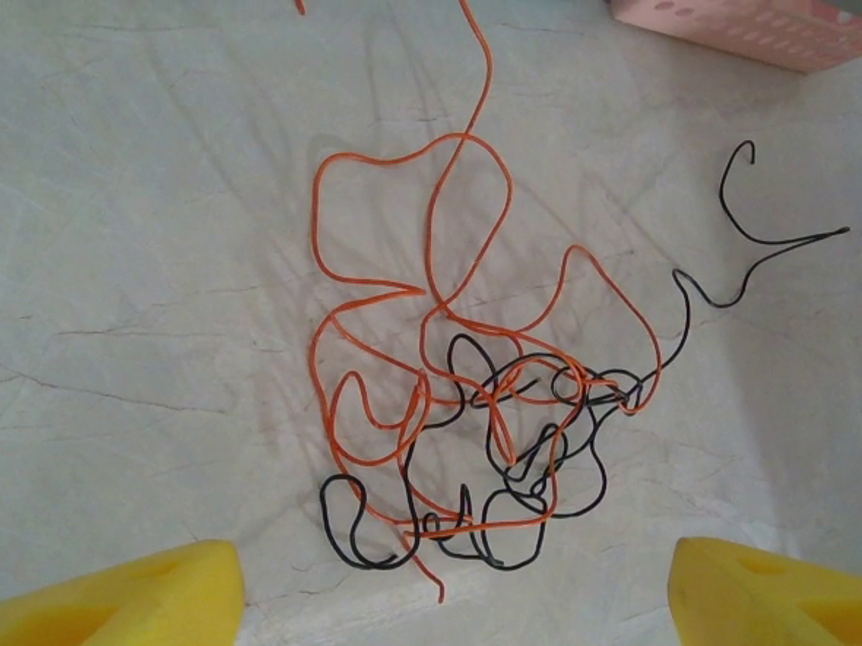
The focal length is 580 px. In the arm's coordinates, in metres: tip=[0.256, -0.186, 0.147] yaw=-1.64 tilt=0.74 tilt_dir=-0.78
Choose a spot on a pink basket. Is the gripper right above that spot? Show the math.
Pink basket: pixel (801, 35)
Going straight down, the gripper lands at: (265, 479)
Error right in the image ≈ 0.272 m
Error up in the image ≈ 0.226 m
Image right, in the arm's axes = (cos(yaw), sin(yaw)) = (cos(-1.64), sin(-1.64)) = (-0.069, -0.998)
Image up, in the arm's axes = (-sin(yaw), cos(yaw)) = (0.998, -0.069)
Move = error right × image right + error up × image up = 0.272 × (-0.069, -0.998) + 0.226 × (0.998, -0.069) = (0.207, -0.287) m
Target = tip + move = (0.256, -0.186) + (0.207, -0.287) = (0.463, -0.473) m
Length of the move = √(0.207² + (-0.287)²) = 0.354 m
Lined up (within 0.02 m)? 0.354 ≥ 0.02, so no
